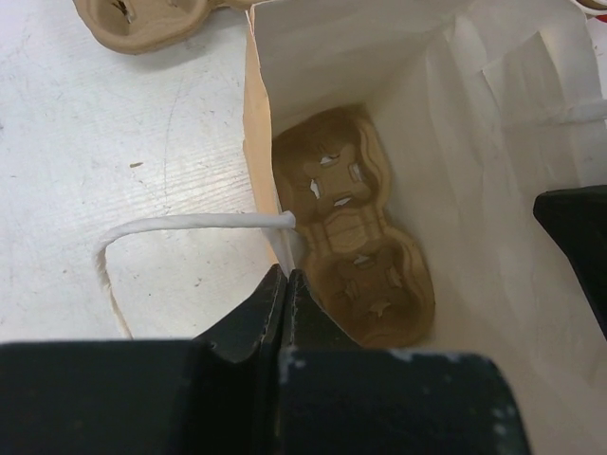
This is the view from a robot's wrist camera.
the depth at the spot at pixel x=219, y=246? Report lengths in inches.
14.8 in

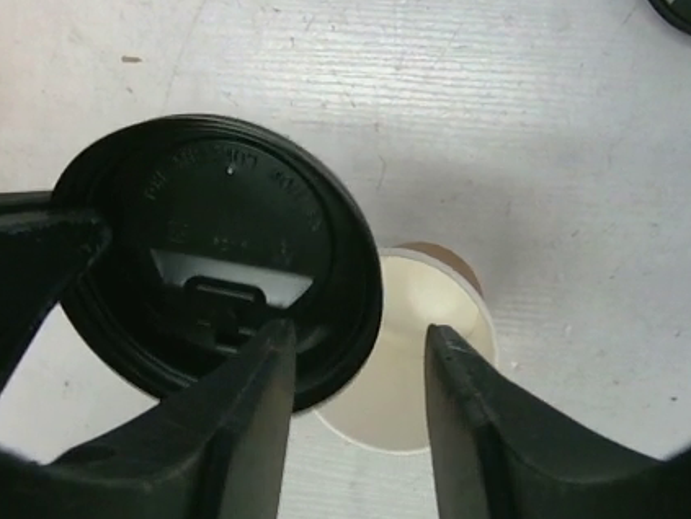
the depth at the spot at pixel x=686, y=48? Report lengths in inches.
11.5 in

